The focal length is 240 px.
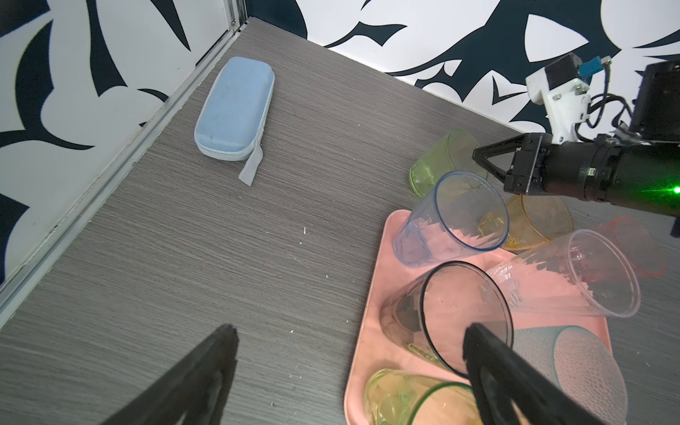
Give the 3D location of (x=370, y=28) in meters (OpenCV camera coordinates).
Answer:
(0.044, -0.336, 0.490)

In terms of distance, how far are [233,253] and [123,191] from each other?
0.161 meters

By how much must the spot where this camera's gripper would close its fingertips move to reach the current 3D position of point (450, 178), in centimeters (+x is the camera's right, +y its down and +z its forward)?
(10.9, -7.5, 15.9)

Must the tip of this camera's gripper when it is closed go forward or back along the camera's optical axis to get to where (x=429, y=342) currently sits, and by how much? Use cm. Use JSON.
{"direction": "forward", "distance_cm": 8.7}

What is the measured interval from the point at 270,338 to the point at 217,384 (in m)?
0.218

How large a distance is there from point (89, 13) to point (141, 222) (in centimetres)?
23.8

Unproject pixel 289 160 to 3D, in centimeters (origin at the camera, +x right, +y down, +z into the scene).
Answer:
(-9.5, -6.3, 37.8)

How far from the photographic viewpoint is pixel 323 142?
1.334 ft

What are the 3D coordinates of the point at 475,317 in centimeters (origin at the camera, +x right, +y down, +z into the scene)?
(12.5, 10.6, 23.5)

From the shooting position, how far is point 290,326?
28.8cm

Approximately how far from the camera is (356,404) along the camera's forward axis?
0.883 ft

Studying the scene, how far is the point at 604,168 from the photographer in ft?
0.758

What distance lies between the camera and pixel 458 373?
0.176 metres

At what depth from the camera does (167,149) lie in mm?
341

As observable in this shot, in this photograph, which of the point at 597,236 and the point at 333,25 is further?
the point at 333,25

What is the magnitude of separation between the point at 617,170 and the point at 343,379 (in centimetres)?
34.7

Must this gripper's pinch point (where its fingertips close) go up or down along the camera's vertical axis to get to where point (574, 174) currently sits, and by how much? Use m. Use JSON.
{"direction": "up", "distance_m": 0.078}

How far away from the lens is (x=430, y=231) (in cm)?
24.5

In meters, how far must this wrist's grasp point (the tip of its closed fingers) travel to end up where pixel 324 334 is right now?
0.224

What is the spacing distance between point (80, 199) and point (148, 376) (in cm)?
26.1

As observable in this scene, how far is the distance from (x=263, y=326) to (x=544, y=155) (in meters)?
0.373

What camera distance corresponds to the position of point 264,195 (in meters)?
0.345

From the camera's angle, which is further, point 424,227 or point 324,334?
point 324,334

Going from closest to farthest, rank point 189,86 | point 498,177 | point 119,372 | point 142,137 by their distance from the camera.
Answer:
point 119,372 → point 498,177 → point 142,137 → point 189,86

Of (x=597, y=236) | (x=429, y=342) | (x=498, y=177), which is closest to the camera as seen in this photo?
(x=429, y=342)

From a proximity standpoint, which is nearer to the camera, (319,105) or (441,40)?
(319,105)

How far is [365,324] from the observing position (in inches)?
12.02
